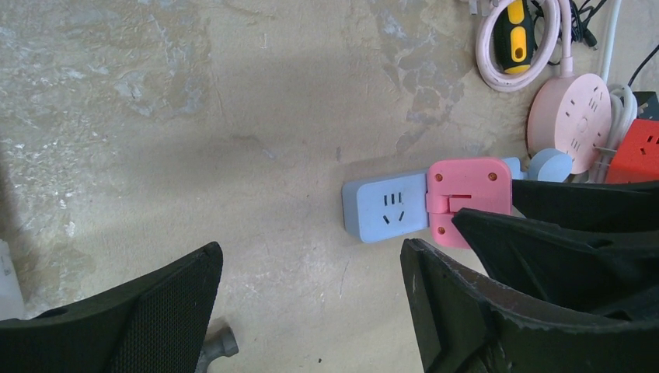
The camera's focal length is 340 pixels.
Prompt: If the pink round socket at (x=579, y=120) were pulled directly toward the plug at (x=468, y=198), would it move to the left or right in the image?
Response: Left

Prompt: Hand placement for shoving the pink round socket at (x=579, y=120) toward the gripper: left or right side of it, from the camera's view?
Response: Right

